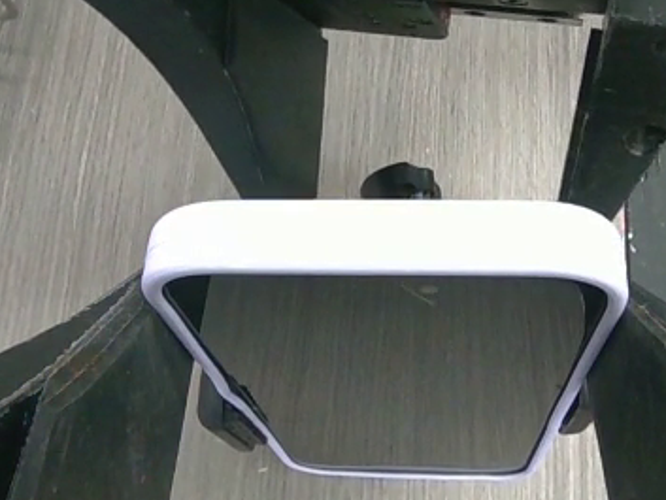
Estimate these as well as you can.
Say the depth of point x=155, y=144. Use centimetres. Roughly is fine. 39 centimetres
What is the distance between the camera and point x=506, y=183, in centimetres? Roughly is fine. 38 centimetres
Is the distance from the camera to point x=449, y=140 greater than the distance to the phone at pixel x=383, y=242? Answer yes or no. yes
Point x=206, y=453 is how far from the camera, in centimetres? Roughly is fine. 35 centimetres
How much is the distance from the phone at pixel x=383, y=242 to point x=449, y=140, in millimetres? 293 millimetres
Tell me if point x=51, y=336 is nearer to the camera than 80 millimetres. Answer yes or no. no
